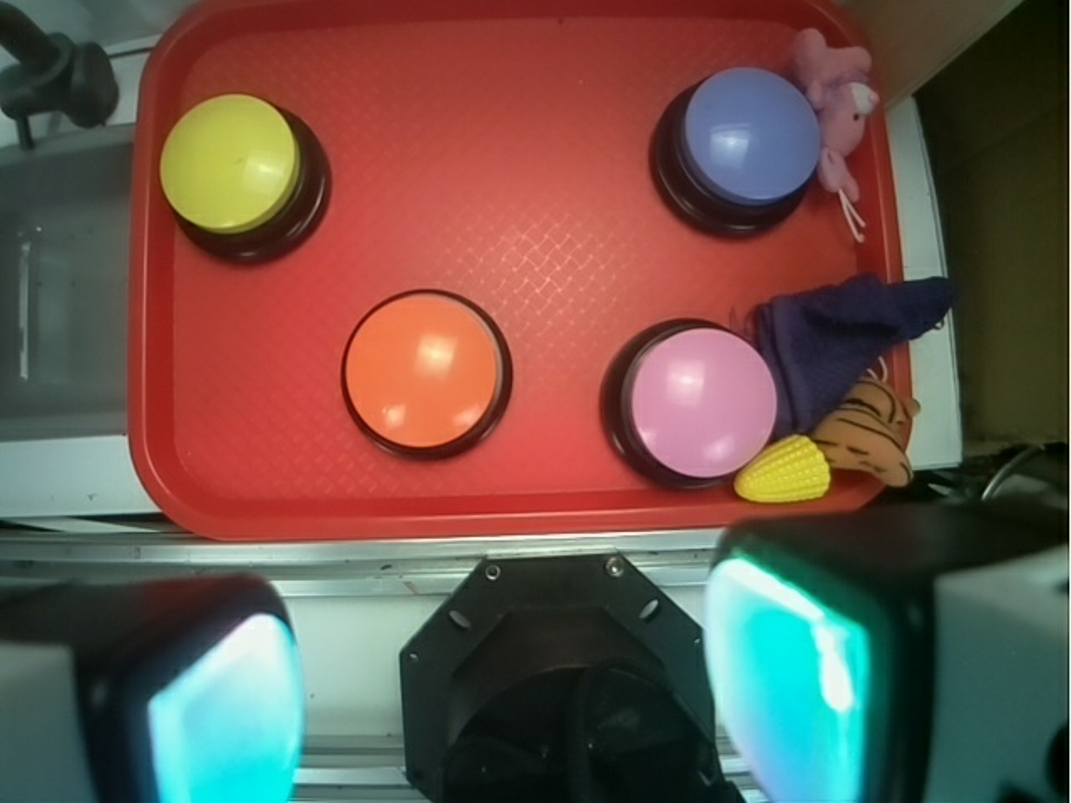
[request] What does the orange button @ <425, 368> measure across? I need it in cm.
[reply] 8.0 cm
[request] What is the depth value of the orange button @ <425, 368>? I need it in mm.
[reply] 259 mm
